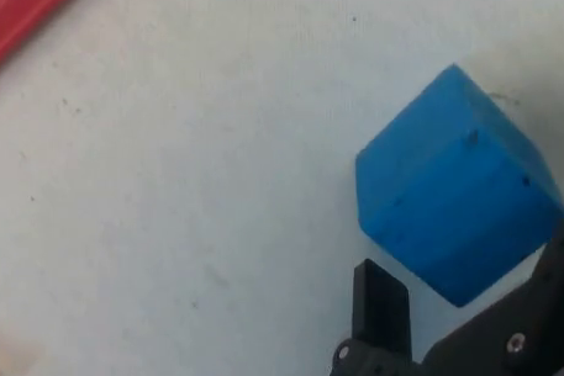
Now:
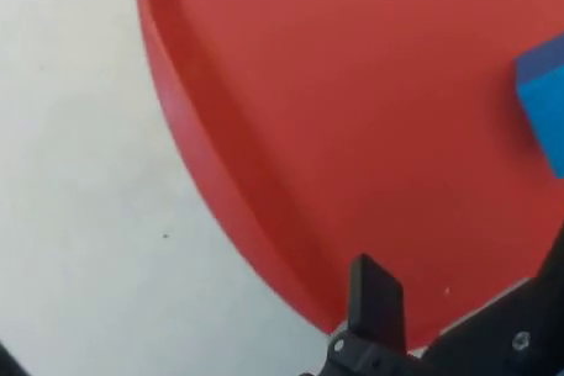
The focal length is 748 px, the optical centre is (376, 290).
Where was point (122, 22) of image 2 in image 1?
out of view
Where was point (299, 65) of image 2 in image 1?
out of view
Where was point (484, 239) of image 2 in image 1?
out of view
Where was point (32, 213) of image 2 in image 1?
out of view
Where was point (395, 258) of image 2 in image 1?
out of view
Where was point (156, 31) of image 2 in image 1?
out of view
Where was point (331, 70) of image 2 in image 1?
out of view
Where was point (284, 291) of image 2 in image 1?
out of view
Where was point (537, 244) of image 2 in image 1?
out of view
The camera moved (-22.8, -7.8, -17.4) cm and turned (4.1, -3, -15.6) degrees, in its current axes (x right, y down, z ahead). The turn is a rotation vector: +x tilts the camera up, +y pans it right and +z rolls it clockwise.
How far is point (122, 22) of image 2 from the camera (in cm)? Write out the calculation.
In image 1: out of view, so can't triangulate
Depth by eye: about 38.7 cm
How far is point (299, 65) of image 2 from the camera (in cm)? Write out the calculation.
In image 1: out of view, so can't triangulate
Depth by eye: about 38.4 cm
